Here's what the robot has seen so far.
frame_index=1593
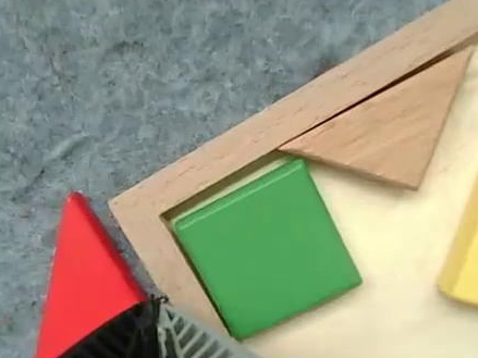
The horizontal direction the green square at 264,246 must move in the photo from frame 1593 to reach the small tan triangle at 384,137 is right.
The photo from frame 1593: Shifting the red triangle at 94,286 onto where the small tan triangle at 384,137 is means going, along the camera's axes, 7.2 centimeters right, 3.7 centimeters up and 1.4 centimeters back.
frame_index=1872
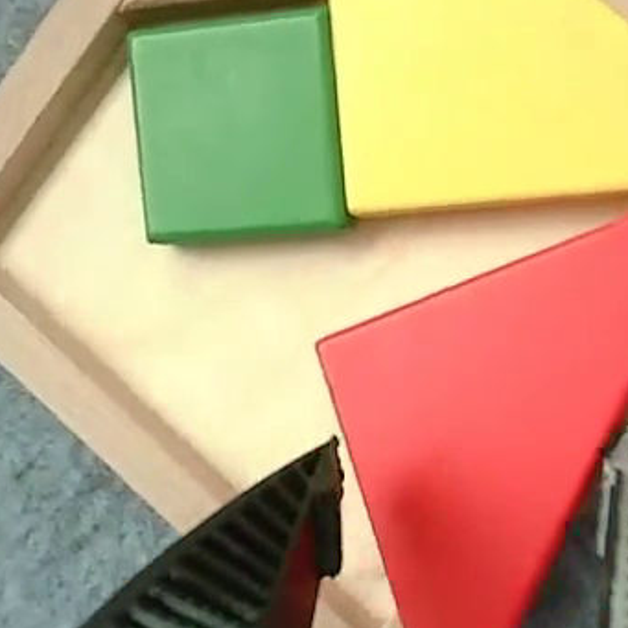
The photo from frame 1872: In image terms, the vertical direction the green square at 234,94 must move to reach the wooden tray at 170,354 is down.
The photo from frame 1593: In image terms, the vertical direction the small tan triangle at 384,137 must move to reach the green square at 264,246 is down.
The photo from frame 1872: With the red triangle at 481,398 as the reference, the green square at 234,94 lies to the left in the picture.
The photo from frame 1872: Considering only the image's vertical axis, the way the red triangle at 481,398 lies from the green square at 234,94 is down.
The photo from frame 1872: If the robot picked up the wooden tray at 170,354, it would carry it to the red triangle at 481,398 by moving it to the right in the frame.
